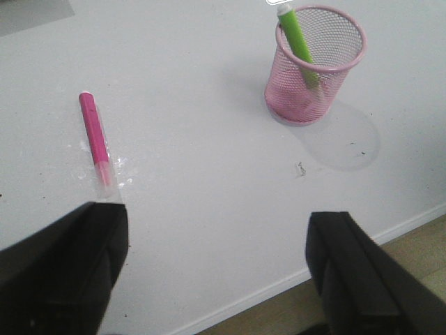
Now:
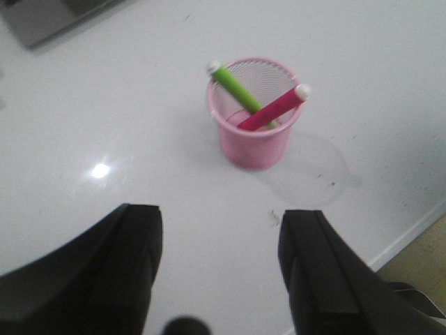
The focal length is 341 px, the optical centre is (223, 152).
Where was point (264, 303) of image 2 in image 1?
[275, 239]
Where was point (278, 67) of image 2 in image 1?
[345, 23]
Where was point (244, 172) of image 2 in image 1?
[281, 124]
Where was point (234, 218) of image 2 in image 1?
[263, 160]
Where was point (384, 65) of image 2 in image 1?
[431, 66]
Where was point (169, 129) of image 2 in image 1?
[219, 70]
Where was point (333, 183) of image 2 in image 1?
[363, 153]
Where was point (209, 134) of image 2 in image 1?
[255, 84]
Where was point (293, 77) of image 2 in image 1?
[357, 34]
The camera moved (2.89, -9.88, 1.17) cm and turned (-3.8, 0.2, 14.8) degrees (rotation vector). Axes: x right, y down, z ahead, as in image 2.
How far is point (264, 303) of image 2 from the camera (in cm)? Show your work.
Match in image 1: (275, 239)
Lens distortion: small
With the camera's turn undone = (275, 239) rotated by (3.8, -0.2, -14.8) degrees = (290, 200)
Disparity in y = 200 - 303 = -103 px
Pixels from centre = 200 - 152 = 48 px
Depth = (focal length * move down - pixels from centre * move ahead) / disparity = (341 * (-9.88) - 48 * 1.17) / (-103) = (-3369.08 - 56.16) / (-103) = -3425.24 / (-103) = 33.3 cm
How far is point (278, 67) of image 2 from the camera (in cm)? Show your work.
Match in image 1: (345, 23)
Lens distortion: small
With the camera's turn undone = (345, 23) rotated by (3.8, -0.2, -14.8) degrees = (306, -31)
Disparity in y = -31 - 67 = -98 px
Pixels from centre = -31 - 152 = -183 px
Depth = (focal length * move down - pixels from centre * move ahead) / disparity = (341 * (-9.88) - (-183) * 1.17) / (-98) = (-3369.08 - (-214.11)) / (-98) = -3154.97 / (-98) = 32.2 cm
